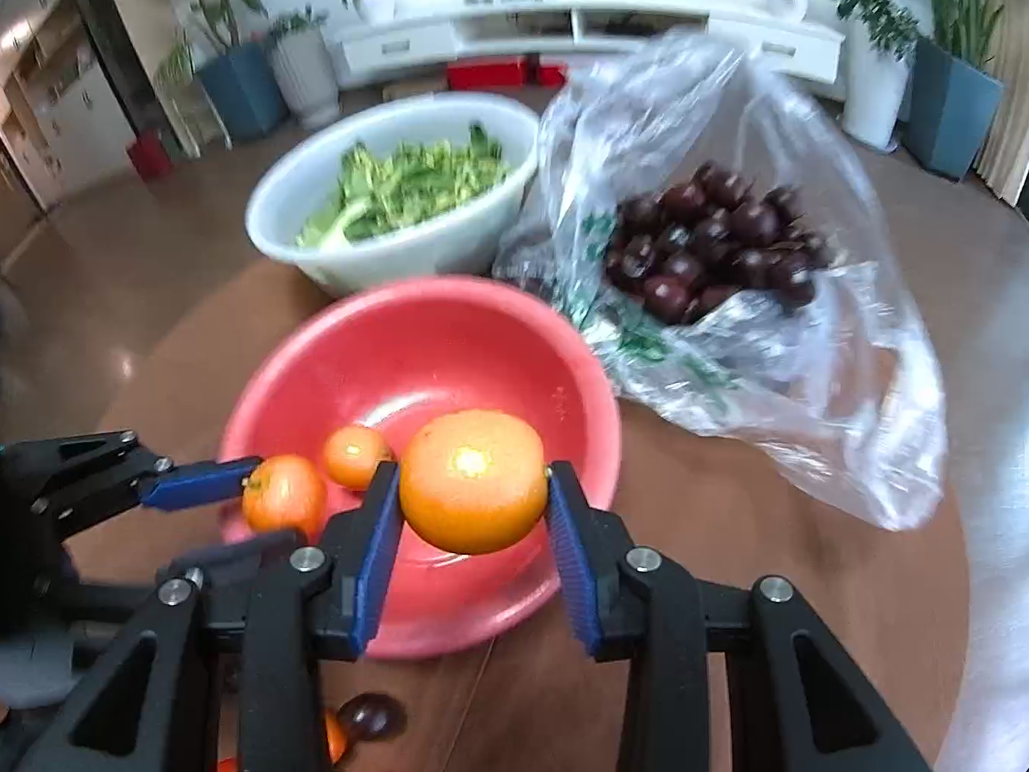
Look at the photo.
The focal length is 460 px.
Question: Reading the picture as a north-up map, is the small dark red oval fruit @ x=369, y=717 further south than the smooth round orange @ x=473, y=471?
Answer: yes

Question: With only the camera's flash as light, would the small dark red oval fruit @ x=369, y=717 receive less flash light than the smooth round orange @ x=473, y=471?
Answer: yes

